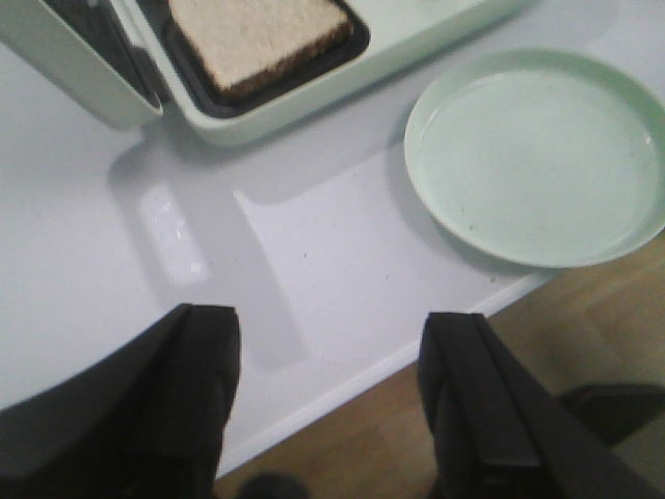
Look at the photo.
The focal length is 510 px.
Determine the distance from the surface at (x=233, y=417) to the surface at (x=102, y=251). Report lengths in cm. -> 16.2
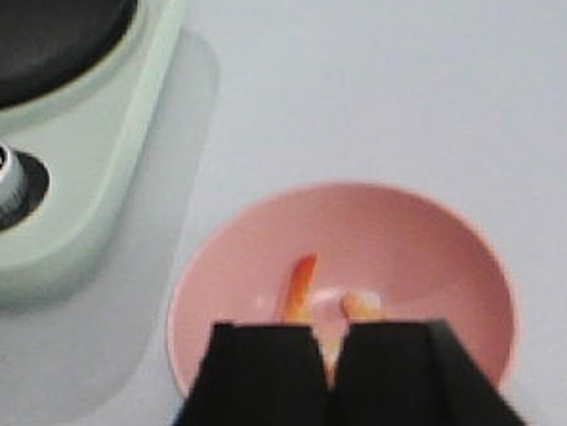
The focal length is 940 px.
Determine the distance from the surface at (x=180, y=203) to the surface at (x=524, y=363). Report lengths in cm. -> 18.9
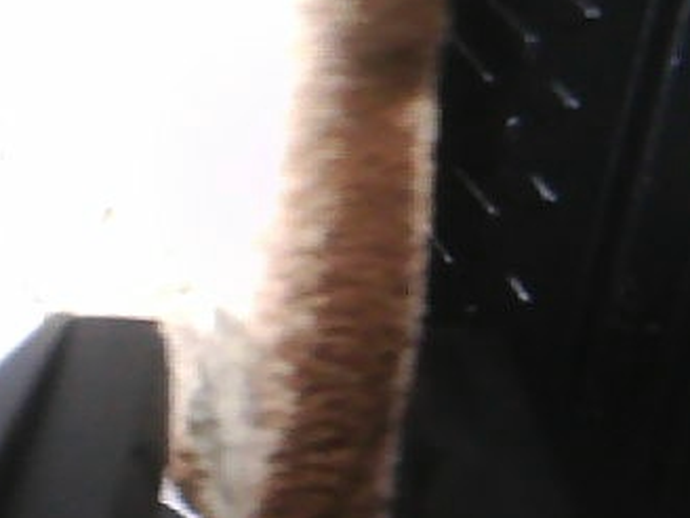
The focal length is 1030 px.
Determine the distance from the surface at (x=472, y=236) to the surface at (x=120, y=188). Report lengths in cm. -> 5.0
